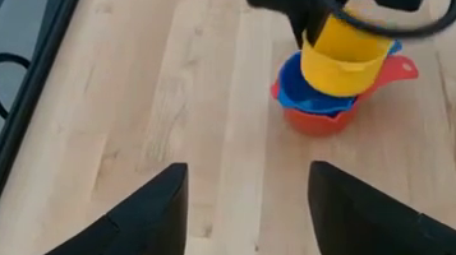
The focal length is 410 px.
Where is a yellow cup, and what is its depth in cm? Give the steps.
Position in the image: (342, 63)
Edge pixels: (303, 44), (377, 74)
Size in pixels = sqrt((377 - 303)**2 + (74 - 44)**2) = 80 px
True size ~ 7.2 cm
Distance = focal length * true size / size in pixels = 410 * 7.2 / 80 = 36.9 cm
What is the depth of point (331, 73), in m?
0.365
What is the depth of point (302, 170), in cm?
42.9
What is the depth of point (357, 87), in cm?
37.4
